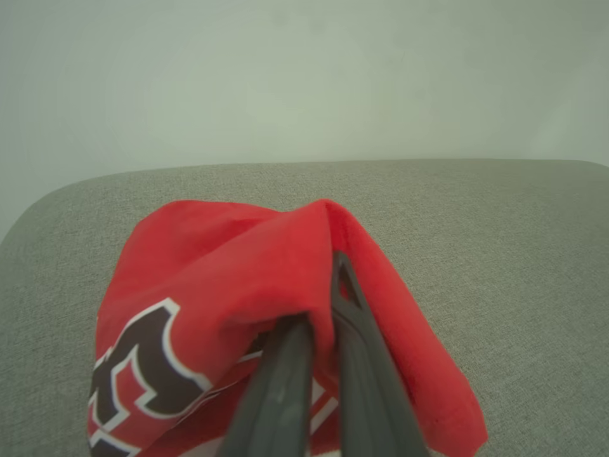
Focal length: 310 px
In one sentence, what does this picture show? A dark gripper is at a crumpled red cloth with black and white markings, which lies on a grey surface in front of a pale wall.
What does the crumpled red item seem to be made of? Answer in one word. Fabric
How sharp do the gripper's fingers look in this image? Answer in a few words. Blurry and out of focus
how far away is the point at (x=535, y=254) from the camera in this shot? about 25.1 cm
